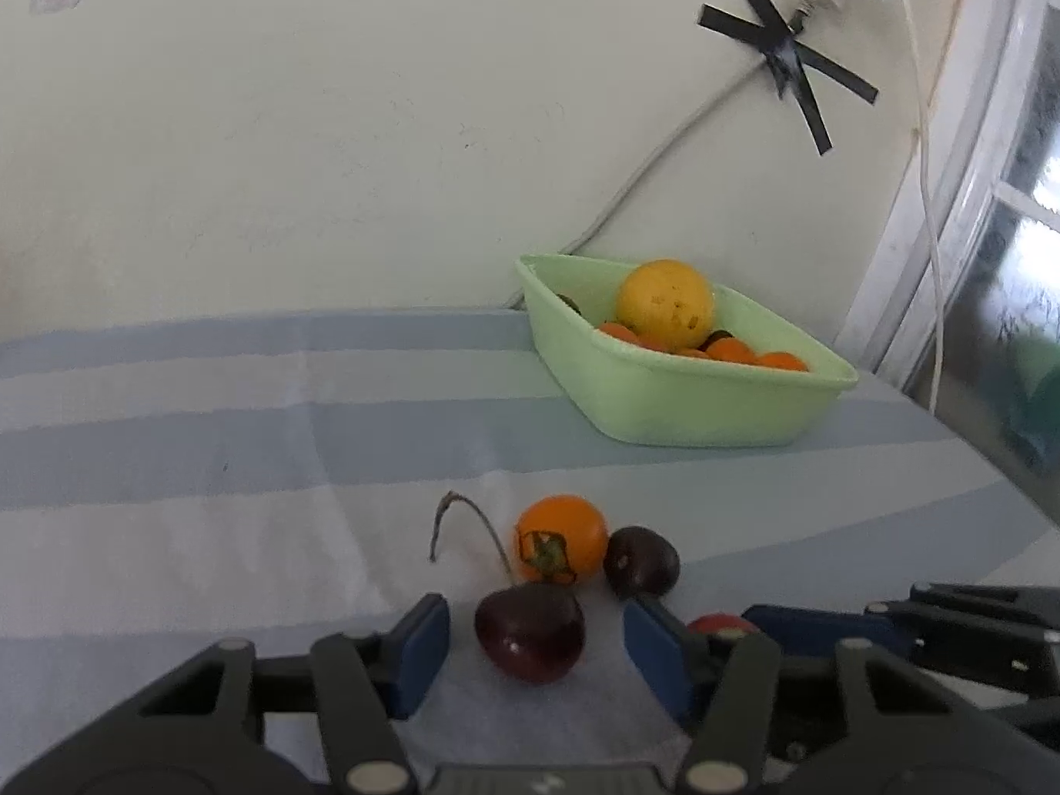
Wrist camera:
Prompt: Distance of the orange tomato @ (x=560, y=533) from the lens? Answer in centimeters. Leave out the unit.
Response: 17.1

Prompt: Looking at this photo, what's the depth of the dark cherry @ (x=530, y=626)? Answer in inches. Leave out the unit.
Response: 5.7

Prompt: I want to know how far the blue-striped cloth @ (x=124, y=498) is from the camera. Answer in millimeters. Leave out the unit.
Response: 170

